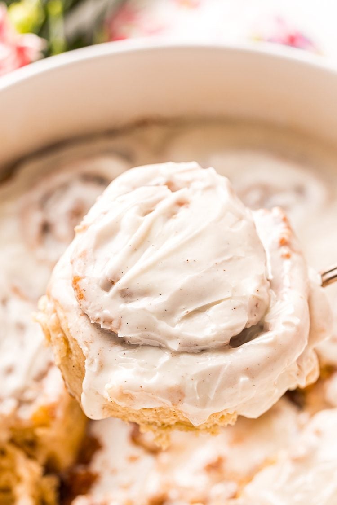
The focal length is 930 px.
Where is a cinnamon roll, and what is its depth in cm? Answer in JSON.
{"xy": [183, 304], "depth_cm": 29.4}
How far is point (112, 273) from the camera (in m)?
0.297
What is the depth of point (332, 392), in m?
0.396
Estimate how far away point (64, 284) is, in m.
0.308
